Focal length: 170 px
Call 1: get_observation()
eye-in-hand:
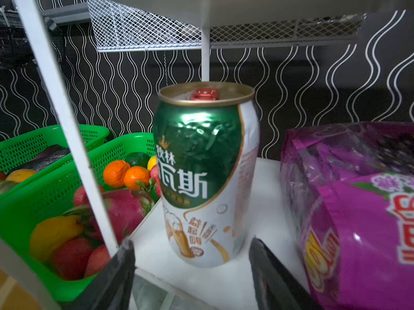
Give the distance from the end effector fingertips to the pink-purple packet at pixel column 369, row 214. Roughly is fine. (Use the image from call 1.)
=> 9 cm
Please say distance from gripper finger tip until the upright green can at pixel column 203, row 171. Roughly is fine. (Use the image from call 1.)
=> 4 cm
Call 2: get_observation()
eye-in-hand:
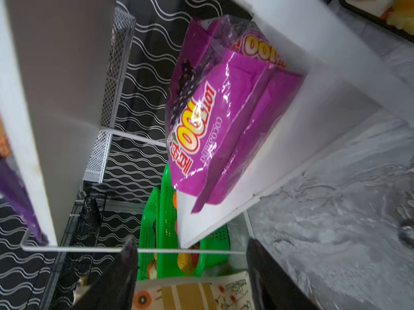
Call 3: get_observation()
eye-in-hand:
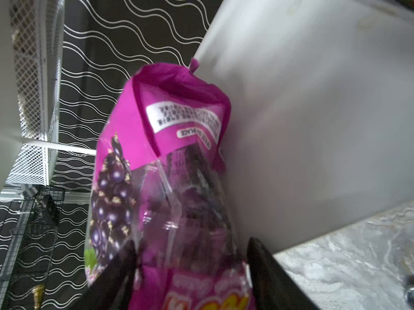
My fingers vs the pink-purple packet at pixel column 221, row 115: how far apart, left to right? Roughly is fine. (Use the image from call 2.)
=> right by 2 cm
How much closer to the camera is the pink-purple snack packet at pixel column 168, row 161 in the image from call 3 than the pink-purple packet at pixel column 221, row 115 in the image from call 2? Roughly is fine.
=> 4 cm
